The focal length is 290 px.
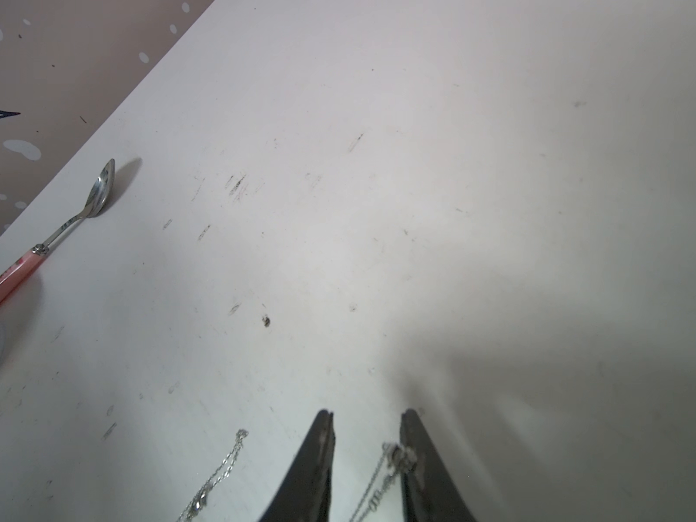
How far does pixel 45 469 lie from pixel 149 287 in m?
0.109

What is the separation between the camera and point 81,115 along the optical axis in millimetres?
365

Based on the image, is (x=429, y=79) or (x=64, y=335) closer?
(x=429, y=79)

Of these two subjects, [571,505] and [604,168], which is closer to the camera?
[571,505]

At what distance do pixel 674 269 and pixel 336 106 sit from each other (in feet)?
0.628

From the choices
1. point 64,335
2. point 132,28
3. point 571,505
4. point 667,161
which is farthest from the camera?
point 132,28

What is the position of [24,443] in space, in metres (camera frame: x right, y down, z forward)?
(-0.202, 0.107, 0.198)

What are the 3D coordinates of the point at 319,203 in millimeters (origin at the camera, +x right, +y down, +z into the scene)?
(-16, -32, 175)

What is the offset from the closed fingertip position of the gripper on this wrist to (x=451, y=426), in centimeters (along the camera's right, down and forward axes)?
(3.4, 1.0, 1.6)

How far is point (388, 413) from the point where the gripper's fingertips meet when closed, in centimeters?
3.0

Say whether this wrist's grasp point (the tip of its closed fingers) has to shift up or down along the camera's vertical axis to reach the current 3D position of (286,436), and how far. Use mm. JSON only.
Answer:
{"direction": "down", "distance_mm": 24}

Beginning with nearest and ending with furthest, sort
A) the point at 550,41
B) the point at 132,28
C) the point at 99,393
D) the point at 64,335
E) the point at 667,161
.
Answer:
the point at 667,161 → the point at 550,41 → the point at 99,393 → the point at 64,335 → the point at 132,28

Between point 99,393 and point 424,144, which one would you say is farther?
point 99,393

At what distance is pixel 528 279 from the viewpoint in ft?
0.389

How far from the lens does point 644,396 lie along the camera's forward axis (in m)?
0.093

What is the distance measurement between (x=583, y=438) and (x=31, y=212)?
461 mm

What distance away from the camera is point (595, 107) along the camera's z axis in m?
0.132

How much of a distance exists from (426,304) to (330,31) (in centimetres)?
22.1

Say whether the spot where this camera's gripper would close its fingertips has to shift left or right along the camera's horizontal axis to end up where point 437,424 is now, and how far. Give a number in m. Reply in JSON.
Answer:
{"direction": "right", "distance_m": 0.029}

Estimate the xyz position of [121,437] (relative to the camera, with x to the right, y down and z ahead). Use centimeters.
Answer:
(-12.4, 9.1, 17.0)

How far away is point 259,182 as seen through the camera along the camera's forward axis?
7.96 inches

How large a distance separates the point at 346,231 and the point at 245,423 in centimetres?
10.2

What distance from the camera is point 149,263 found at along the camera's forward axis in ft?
0.703

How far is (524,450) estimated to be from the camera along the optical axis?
3.95 inches

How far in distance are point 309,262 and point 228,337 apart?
6.0 cm

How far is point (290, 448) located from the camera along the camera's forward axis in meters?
0.133

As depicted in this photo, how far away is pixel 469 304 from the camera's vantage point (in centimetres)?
12.4
